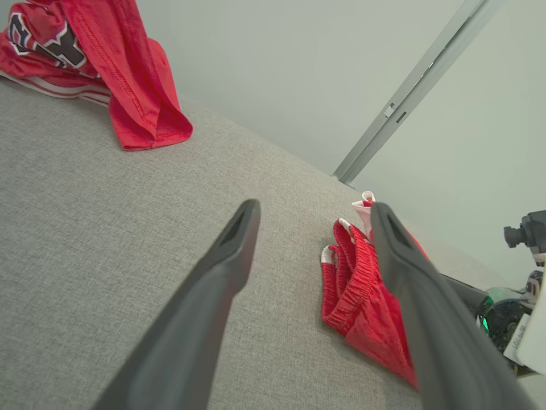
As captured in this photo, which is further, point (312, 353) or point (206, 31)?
point (206, 31)

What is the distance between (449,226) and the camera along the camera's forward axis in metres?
0.822

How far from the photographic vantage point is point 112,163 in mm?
254

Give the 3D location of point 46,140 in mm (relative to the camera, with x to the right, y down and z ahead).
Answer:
(-182, -52, 237)

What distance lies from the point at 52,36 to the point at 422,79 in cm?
64.0

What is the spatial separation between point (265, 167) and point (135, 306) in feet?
0.758

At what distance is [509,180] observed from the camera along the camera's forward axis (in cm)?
70.1

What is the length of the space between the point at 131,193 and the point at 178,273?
0.081 m

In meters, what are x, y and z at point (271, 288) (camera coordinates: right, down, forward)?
(-0.001, 0.071, 0.242)

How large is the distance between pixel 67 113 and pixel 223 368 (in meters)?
0.262

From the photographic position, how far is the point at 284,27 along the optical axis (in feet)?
1.691

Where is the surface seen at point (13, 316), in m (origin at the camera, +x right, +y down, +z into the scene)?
(-0.134, 0.058, 0.153)

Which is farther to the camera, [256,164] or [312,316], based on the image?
[256,164]

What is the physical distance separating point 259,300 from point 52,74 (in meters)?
0.272

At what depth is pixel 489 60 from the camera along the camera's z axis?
1.787ft

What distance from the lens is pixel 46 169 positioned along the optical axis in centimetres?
21.9

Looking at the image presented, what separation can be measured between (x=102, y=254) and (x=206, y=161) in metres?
0.149

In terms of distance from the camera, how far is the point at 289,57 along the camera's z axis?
0.553 meters

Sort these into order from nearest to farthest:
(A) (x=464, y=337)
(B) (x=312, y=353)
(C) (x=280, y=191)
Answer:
(A) (x=464, y=337), (B) (x=312, y=353), (C) (x=280, y=191)

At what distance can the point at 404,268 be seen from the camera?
0.079 meters

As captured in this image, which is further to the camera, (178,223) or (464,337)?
(178,223)

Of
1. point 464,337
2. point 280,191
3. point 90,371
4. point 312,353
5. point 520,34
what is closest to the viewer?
point 464,337

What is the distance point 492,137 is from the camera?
0.644m
